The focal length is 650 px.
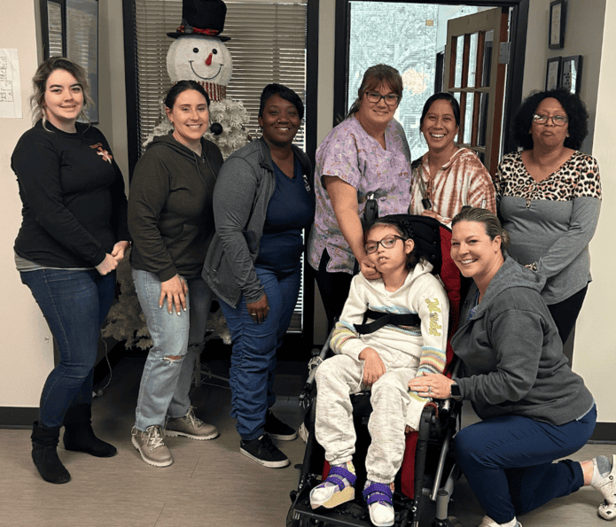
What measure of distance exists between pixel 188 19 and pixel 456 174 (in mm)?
1626

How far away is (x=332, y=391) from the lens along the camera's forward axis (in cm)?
224

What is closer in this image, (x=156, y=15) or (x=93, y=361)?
(x=93, y=361)

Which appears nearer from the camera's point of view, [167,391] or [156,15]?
[167,391]

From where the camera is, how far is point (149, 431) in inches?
113

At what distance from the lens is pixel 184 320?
2758mm

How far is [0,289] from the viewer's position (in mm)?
2987

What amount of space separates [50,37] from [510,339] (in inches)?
91.3

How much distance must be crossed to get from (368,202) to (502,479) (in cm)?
109

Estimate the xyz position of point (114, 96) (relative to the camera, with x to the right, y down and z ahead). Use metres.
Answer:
(-1.11, -0.96, 3.75)

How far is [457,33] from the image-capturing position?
4.34 metres

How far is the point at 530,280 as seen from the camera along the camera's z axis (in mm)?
2189

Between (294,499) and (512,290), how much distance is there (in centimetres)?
105

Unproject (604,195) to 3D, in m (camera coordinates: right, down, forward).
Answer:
(1.29, -0.30, 2.85)

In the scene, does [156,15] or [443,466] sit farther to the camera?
[156,15]

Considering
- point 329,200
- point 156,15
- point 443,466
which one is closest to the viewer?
point 443,466

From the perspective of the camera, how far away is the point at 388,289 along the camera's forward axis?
245 cm

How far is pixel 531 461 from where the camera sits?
221cm

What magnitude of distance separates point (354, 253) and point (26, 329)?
1619mm

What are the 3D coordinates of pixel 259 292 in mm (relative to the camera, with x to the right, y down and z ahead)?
(-196, 118, 2627)

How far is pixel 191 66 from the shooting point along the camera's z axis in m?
3.30

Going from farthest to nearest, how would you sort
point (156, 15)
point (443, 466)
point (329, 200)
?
point (156, 15) > point (329, 200) > point (443, 466)

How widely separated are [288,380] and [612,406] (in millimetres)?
1714
